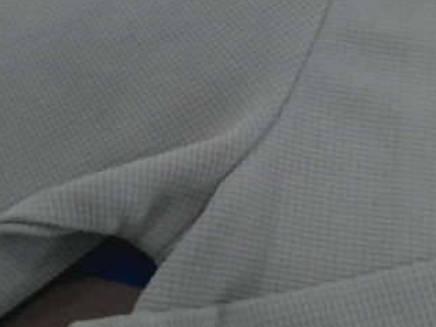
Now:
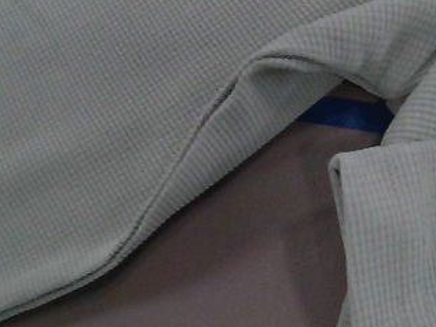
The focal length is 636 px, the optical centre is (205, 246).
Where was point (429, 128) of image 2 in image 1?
[184, 295]
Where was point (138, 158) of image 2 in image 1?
out of view
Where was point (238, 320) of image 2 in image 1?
out of view
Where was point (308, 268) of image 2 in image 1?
out of view
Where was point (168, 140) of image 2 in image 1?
out of view
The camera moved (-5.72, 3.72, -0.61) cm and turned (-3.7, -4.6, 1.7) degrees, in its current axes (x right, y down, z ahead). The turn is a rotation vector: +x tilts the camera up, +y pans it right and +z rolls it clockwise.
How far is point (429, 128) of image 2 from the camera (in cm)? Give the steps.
Same point in image 1: (184, 295)
Lens distortion: small
Without the rotation = (184, 295) rotated by (3.7, 4.6, -1.7) degrees = (236, 254)
Disparity in x = 236 - 429 = -193 px
Pixels from centre = 236 - 205 = 31 px
Depth = (focal length * move right - pixels from centre * move ahead) / disparity = (636 * (-5.72) - 31 * (-0.61)) / (-193) = (-3637.92 - (-18.91)) / (-193) = -3619.01 / (-193) = 18.8 cm
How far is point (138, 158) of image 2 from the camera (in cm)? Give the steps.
Same point in image 1: out of view, so can't triangulate
Depth ~ 21.7 cm
